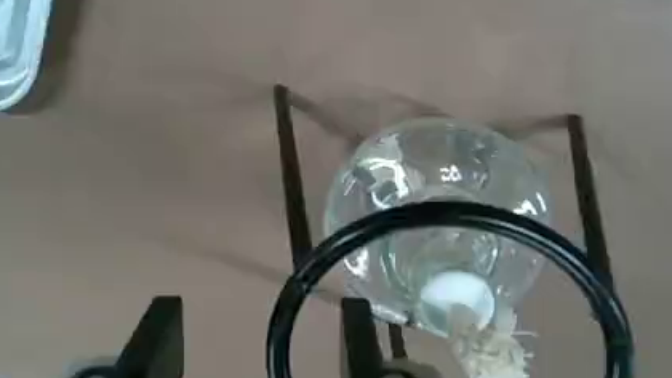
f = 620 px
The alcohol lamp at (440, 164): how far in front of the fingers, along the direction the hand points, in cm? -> 6.0 cm
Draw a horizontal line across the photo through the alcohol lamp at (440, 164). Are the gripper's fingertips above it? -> no
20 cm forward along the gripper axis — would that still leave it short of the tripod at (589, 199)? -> no
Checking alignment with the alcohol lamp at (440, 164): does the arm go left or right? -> right
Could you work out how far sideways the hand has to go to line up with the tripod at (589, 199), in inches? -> right by 4.8 in
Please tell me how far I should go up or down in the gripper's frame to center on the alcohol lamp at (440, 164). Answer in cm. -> up by 3.1 cm
